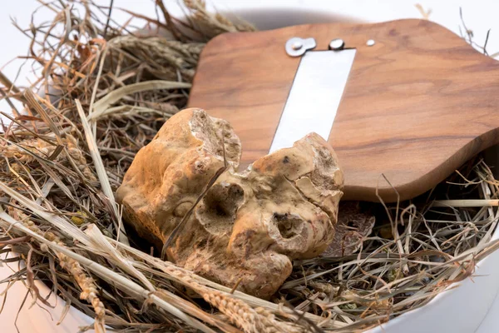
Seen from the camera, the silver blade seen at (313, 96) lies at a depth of 512 millimetres.
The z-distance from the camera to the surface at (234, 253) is 411 millimetres.
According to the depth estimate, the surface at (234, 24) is 592 millimetres from the camera.
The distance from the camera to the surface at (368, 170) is 471 millimetres.
